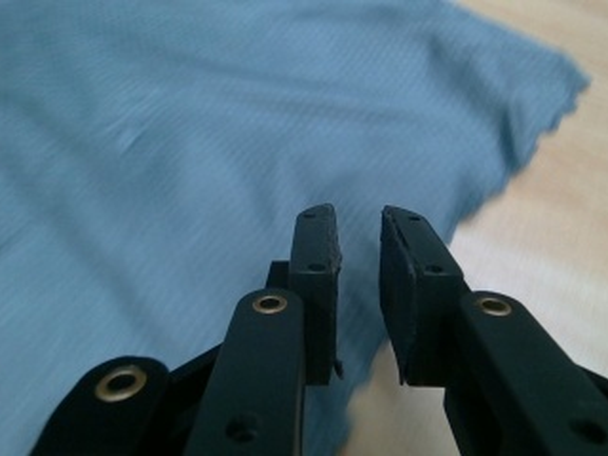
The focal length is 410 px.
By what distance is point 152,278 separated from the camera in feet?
0.347

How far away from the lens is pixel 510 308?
0.067 meters

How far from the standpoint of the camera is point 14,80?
166 mm

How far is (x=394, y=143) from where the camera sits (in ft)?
0.473

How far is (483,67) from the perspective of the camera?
0.521 ft

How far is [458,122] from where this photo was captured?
5.79 inches

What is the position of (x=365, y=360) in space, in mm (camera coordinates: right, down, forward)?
(15, 32, 98)

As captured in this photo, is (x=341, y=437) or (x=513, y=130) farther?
(x=513, y=130)

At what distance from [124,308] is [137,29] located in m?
0.129

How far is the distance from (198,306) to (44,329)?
3.7 cm

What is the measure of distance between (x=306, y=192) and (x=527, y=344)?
8.4 cm

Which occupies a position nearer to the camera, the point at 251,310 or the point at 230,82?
the point at 251,310

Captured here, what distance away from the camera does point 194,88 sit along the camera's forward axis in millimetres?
154

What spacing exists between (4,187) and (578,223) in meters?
0.183

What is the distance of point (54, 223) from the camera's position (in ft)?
0.390

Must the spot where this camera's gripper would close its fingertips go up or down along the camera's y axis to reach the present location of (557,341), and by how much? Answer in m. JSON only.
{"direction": "down", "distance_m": 0.025}

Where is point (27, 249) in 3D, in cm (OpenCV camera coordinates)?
(-7.5, 0.6, 11.6)

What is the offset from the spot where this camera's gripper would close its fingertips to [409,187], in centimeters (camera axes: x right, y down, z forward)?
(2.1, -2.0, 2.4)

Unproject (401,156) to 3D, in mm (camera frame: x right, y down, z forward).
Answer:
(34, -25, 142)

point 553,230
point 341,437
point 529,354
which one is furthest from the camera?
point 553,230

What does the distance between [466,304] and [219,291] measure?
2.38 inches

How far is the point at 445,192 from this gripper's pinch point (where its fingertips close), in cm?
4.3

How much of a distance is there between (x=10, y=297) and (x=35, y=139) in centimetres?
5.9

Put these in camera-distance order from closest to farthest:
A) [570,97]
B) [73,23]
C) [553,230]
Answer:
[553,230] → [570,97] → [73,23]

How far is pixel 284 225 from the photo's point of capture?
11.9 cm

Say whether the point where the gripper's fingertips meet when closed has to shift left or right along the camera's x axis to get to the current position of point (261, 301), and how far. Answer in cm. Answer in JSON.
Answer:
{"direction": "left", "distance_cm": 2.2}

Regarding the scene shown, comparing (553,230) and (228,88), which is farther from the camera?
(228,88)
